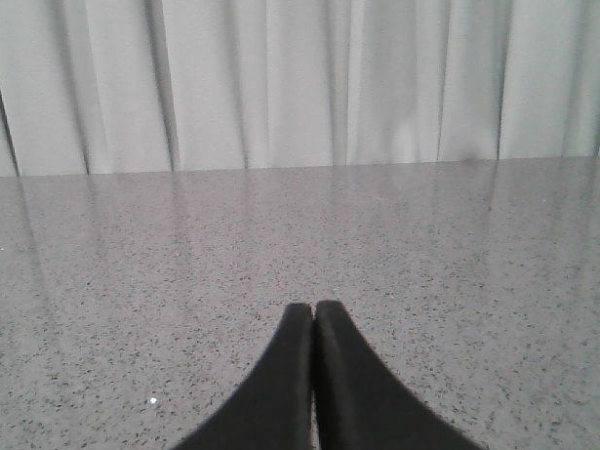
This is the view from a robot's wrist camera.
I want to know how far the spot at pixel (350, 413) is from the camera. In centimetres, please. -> 7.3
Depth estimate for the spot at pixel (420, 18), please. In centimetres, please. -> 70.1
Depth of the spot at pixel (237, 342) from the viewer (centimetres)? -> 32.6
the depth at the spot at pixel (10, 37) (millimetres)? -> 657
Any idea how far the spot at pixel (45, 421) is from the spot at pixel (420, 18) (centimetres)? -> 67.5
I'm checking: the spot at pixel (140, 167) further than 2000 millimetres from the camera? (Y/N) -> N
